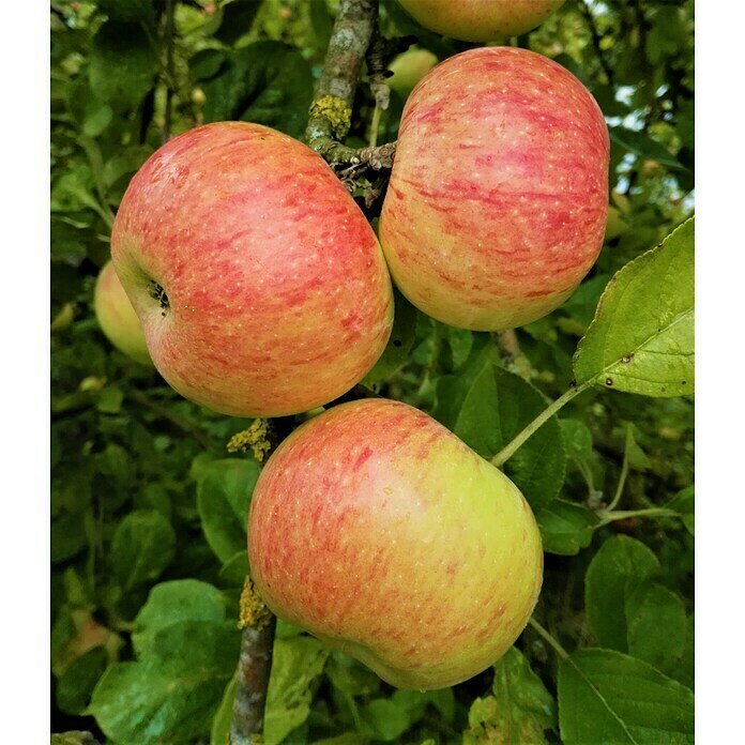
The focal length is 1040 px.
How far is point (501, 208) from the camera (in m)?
0.251
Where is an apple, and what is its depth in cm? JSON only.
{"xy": [394, 545], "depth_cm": 25.1}
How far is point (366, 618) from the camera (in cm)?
25.3
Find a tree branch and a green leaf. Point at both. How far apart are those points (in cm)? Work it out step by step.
Tree branch: at (252, 669), depth ~ 29.3 cm
Green leaf: at (644, 323), depth ~ 27.2 cm
Gap in the image plane ~ 14.2 cm
Depth gap = 29.3 - 27.2 = 2.1 cm
Distance = sqrt(gap in the image plane**2 + depth gap**2) = sqrt(14.2**2 + 2.1**2) = 14.4 cm
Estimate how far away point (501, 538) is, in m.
0.260
